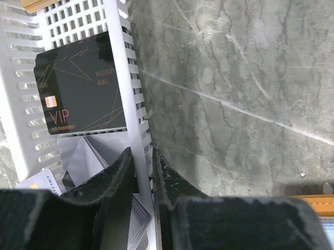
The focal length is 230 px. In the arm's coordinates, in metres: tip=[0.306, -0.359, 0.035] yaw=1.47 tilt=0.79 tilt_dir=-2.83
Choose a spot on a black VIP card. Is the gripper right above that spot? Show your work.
Black VIP card: pixel (79, 84)
Spot straight below the gripper: (156, 145)
Offset right in the picture ≈ -0.055 m
Offset up in the picture ≈ 0.045 m
Picture right, in the arm's axes = (cos(yaw), sin(yaw)) = (cos(1.47), sin(1.47)) = (0.101, 0.995)
Picture up, in the arm's axes = (-sin(yaw), cos(yaw)) = (-0.995, 0.101)
Move = offset right × picture right + offset up × picture up = -0.055 × (0.101, 0.995) + 0.045 × (-0.995, 0.101) = (-0.050, -0.050) m
Goal = tip + move = (0.306, -0.359) + (-0.050, -0.050) = (0.256, -0.409) m
Length of the move = √((-0.050)² + (-0.050)²) = 0.071 m
Lined up (within 0.02 m)? 0.071 ≥ 0.02, so no
